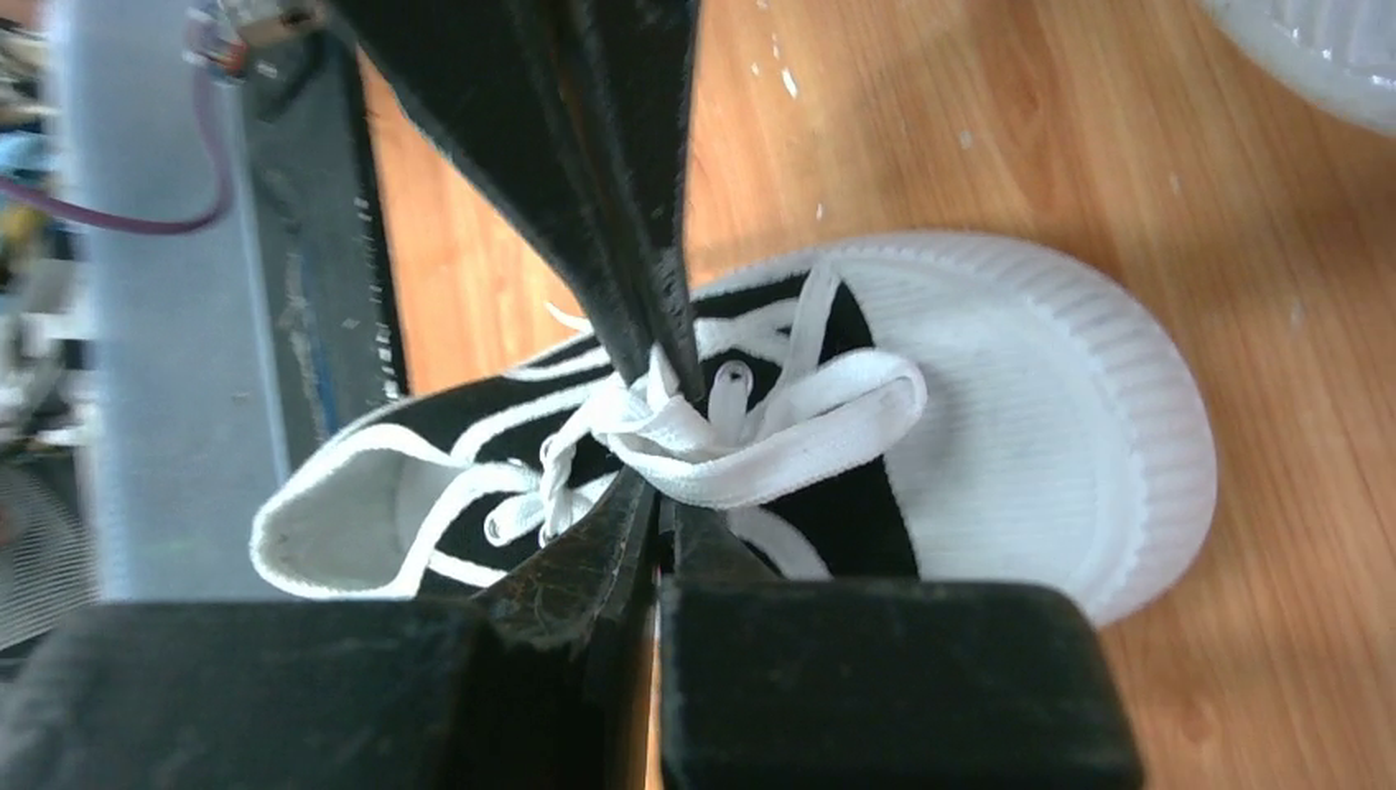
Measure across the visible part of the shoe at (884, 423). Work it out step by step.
Actual size ~ 19.1 cm
Opposite edges: (383, 408), (1211, 434)
Apparent size = sqrt((1211 - 383)**2 + (434 - 408)**2) = 828 px
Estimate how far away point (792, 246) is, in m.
0.196
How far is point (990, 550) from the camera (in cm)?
12.6
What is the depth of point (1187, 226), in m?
0.140
